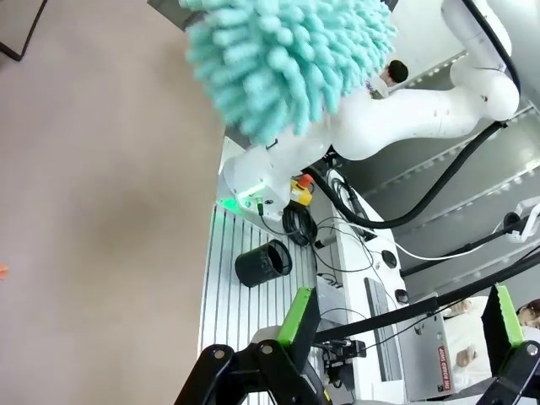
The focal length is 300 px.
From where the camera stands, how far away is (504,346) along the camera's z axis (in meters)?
0.084

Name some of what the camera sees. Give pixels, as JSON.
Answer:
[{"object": "duster", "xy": [287, 59]}]
